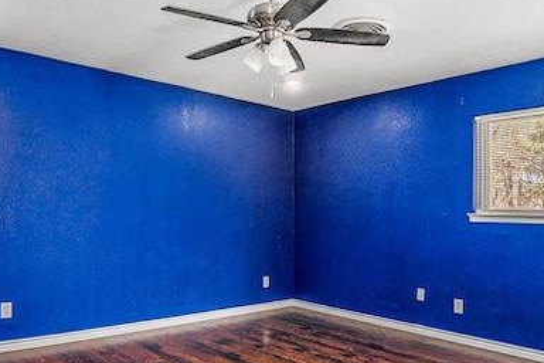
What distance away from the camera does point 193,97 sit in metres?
4.99

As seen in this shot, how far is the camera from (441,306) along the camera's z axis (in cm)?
442

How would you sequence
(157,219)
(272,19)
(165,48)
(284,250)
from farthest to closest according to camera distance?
(284,250) → (157,219) → (165,48) → (272,19)

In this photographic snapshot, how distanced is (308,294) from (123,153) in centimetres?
277

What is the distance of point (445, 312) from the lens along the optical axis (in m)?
4.38

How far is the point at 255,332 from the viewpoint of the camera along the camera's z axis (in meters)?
4.42

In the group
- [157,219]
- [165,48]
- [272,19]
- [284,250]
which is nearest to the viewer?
[272,19]

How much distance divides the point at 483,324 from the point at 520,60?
225cm

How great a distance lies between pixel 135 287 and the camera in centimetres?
438

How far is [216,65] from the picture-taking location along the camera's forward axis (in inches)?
165

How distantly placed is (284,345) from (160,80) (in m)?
2.78

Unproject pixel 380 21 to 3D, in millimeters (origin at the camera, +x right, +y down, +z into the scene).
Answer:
(717, -1059, 3224)

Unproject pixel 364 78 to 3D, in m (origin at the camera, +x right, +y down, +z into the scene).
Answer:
(0.88, -0.97, 4.58)

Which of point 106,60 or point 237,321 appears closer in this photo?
point 106,60

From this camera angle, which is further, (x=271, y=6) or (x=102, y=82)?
(x=102, y=82)

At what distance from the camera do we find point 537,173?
4.01 metres

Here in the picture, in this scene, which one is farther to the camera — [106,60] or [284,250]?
[284,250]

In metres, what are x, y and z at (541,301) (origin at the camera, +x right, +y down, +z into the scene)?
(2.15, 0.96, 3.82)

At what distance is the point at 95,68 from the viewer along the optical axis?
4.23 meters

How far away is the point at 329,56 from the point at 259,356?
249 centimetres

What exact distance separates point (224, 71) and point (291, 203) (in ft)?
6.89

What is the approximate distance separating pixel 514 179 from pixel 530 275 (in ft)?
2.68

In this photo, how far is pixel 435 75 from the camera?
4487mm
